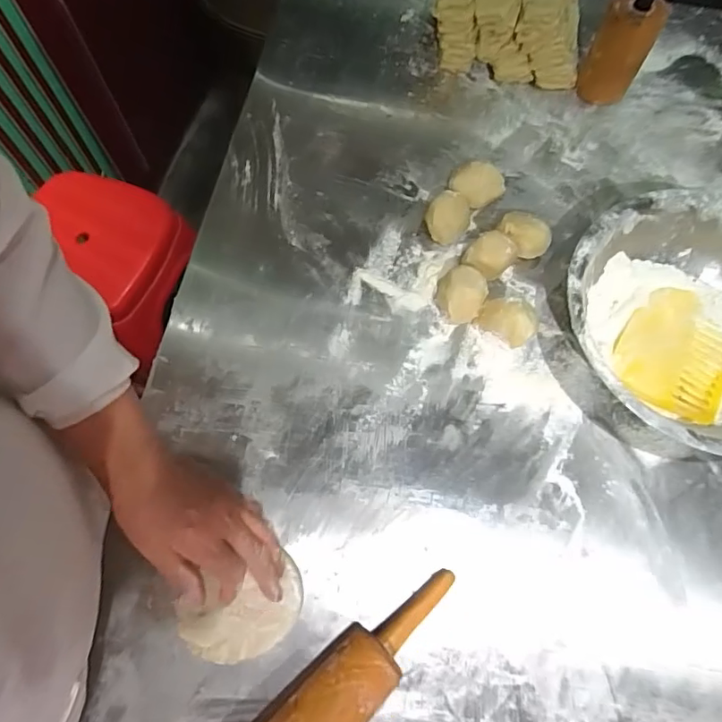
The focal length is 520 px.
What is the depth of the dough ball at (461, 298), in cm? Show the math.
Endpoints: (461, 264), (461, 324)
Physical span ≈ 6.6 cm
Span in pixels = 324 - 264 = 60 px
Distance = focal length × physical span / span in pixels = 520 × 6.6 / 60 = 57.2 cm
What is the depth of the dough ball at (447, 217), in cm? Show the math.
Endpoints: (447, 190), (447, 245)
Physical span ≈ 6.5 cm
Span in pixels = 245 - 190 = 55 px
Distance = focal length × physical span / span in pixels = 520 × 6.5 / 55 = 61.5 cm
